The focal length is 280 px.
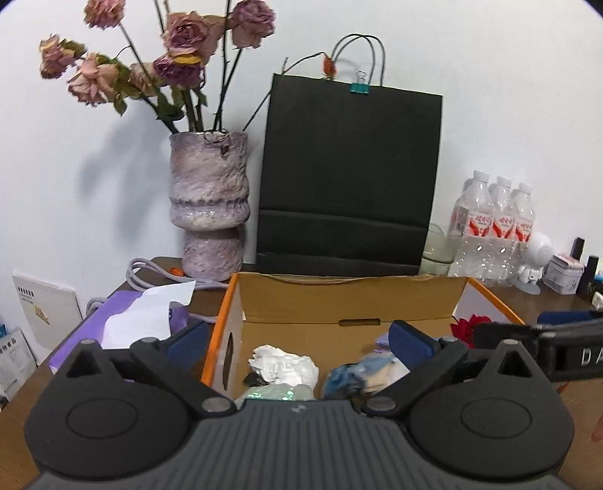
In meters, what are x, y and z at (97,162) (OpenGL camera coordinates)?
(-0.460, 0.208, -0.492)

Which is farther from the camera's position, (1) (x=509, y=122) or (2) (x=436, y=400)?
(1) (x=509, y=122)

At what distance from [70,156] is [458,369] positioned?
0.785m

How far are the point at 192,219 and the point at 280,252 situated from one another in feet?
0.461

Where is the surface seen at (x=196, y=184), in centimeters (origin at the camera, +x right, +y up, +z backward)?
(-14.8, 9.9, -37.7)

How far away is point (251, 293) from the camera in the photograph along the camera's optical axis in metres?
0.340

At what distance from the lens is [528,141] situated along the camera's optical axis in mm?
425

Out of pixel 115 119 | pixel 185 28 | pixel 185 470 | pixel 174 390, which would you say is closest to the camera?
pixel 185 470

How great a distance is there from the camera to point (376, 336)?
1.130 ft

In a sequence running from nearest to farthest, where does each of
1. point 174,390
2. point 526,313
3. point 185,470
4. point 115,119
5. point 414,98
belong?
point 185,470 → point 174,390 → point 414,98 → point 526,313 → point 115,119

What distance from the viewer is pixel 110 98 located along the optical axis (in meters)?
0.263

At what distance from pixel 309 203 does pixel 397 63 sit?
31.9cm

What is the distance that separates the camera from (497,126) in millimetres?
425

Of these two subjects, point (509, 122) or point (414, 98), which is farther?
point (509, 122)

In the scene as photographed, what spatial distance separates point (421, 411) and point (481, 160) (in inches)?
22.40

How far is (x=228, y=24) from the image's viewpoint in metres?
0.251

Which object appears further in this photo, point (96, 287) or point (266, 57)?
point (96, 287)

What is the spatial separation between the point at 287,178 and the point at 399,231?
18.0 cm

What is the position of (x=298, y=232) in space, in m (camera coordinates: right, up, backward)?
(-0.002, 0.031, -0.409)

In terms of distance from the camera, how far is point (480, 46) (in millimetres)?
363

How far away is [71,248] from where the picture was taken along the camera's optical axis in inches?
22.42

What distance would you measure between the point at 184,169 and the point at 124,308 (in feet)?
0.731

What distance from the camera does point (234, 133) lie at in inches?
14.86
